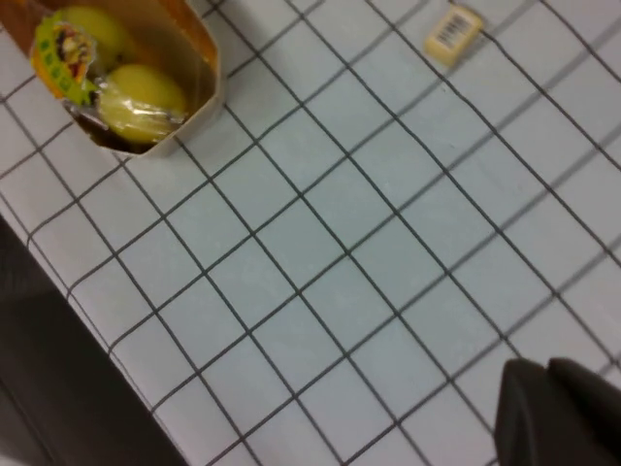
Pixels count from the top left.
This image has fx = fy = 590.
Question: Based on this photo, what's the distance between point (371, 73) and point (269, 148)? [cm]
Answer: 8.8 cm.

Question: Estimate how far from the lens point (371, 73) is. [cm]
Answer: 41.0 cm.

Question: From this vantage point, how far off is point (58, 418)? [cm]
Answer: 54.0 cm.

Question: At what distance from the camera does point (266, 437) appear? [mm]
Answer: 375 mm.

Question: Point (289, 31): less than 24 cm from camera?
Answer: Nope.

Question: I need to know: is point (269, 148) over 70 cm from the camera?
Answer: Nope.

